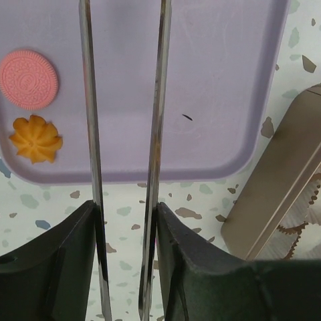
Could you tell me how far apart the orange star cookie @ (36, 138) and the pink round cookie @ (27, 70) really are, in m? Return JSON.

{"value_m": 0.053}

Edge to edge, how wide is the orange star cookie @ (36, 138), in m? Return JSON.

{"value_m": 0.038}

